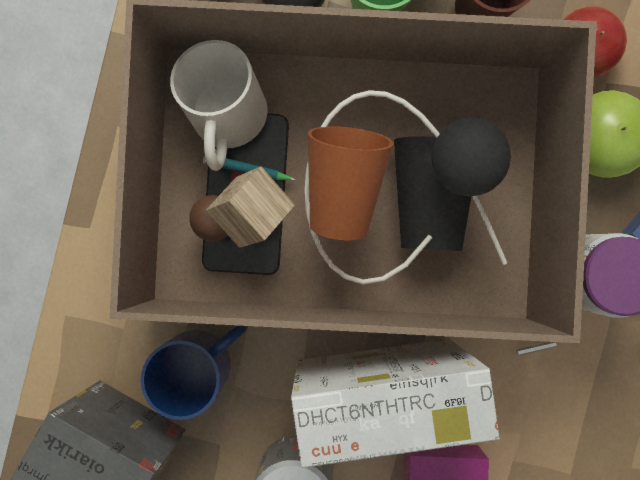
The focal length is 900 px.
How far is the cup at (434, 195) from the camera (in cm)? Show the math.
Real size ≈ 10.3 cm
Endpoints: (430, 136), (438, 249)
Size in the image = sqrt((438 - 430)^2 + (249 - 136)^2) = 113 px
Distance = focal length * real size / size in the image = 900 * 10.3 / 113 = 82.0 cm
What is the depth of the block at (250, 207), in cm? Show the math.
Real size ≈ 6.4 cm
Endpoints: (225, 231), (276, 184)
Size in the image = sqrt((276 - 225)^2 + (231 - 184)^2) = 69 px
Distance = focal length * real size / size in the image = 900 * 6.4 / 69 = 83.5 cm
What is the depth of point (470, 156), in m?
0.74
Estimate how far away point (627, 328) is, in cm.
89.9
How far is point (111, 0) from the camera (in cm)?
153.3
